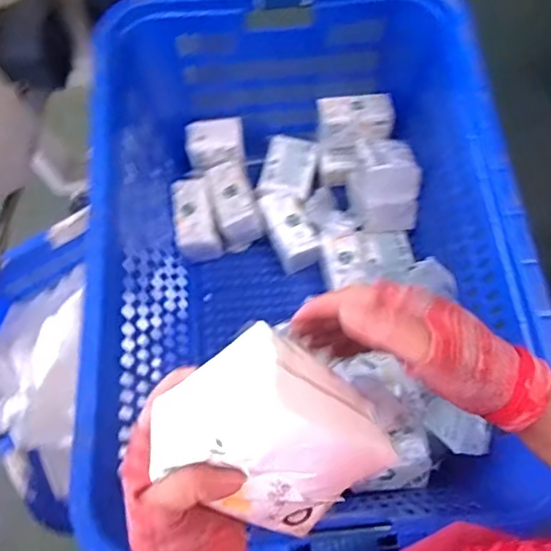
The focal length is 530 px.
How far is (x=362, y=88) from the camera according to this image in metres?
0.90

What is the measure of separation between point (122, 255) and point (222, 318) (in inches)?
12.51

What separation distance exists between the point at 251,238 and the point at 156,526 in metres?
0.71

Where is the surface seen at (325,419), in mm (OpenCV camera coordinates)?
(28, 78, 290)

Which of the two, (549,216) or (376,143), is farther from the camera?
(549,216)

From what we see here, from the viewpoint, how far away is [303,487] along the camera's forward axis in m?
0.29

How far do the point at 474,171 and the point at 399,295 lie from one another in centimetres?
41.7

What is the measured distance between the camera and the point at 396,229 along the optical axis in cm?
89.7

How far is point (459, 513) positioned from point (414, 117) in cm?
60.1

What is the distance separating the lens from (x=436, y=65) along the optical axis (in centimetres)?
74.5

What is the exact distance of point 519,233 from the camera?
1.901 ft

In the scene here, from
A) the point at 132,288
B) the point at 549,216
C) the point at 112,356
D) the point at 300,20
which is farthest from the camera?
the point at 549,216

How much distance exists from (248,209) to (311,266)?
15.5 centimetres

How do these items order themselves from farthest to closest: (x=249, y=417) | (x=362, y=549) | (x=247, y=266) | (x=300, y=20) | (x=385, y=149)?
(x=247, y=266) > (x=385, y=149) > (x=300, y=20) > (x=362, y=549) > (x=249, y=417)

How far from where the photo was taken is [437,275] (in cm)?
77.7

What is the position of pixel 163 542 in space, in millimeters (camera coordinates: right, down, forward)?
(-55, 133, 272)

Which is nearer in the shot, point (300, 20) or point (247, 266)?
point (300, 20)

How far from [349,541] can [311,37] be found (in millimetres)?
690

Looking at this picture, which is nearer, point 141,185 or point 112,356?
point 112,356

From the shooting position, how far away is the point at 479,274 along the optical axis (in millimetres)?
683

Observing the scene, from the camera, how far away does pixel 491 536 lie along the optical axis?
1.360 ft

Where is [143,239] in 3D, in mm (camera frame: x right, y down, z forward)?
(-186, -52, 749)

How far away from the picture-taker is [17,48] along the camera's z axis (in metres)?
0.67
